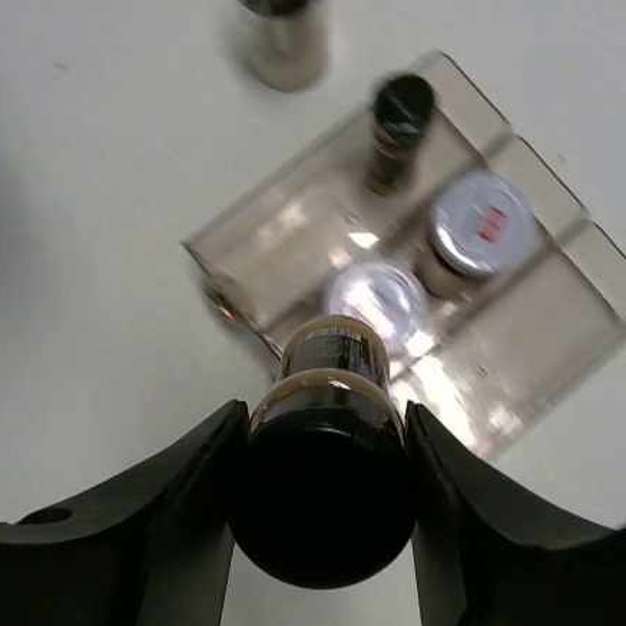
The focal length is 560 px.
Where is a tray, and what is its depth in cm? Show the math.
Pixel: (496, 354)
Opposite edges: (307, 150), (537, 417)
Size in pixels = √((537 − 307)² + (417 − 150)²) = 352 px
Actual size ≈ 27.3 cm
Depth = focal length × actual size ÷ size in pixels = 560 × 27.3 ÷ 352 = 43.4 cm
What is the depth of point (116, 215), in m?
0.435
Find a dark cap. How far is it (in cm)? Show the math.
Pixel: (403, 103)
Opposite edges: (383, 129), (428, 84)
Size in pixels = √((428 − 383)² + (129 − 84)²) = 64 px
Actual size ≈ 3.9 cm
Depth = focal length × actual size ÷ size in pixels = 560 × 3.9 ÷ 64 = 34.1 cm
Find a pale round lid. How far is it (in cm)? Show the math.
Pixel: (483, 222)
Opposite edges: (445, 261), (519, 187)
Size in pixels = √((519 − 445)² + (261 − 187)²) = 105 px
Actual size ≈ 6.5 cm
Depth = focal length × actual size ÷ size in pixels = 560 × 6.5 ÷ 105 = 34.7 cm
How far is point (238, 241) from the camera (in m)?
0.434
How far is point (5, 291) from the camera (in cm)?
42.8
